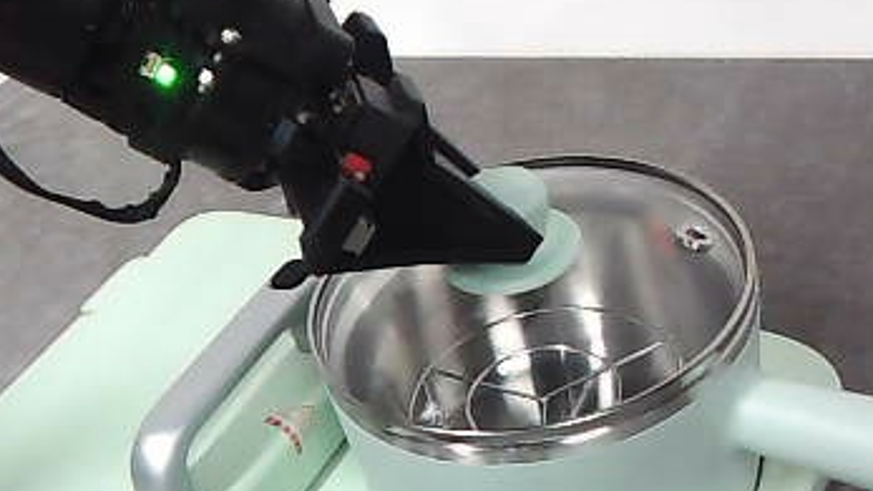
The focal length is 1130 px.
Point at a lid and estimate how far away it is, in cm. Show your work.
Pixel: (459, 371)
Edge pixels: (365, 428), (729, 208)
Apparent size = sqrt((729 - 365)**2 + (428 - 208)**2) = 425 px
Physical size ~ 15.0 cm
Distance from the camera = focal length * physical size / apparent size = 1130 * 15.0 / 425 = 39.9 cm
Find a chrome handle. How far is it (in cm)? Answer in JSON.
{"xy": [164, 441], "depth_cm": 43.7}
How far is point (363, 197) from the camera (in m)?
0.36
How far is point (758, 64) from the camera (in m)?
0.74
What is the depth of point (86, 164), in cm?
90.9
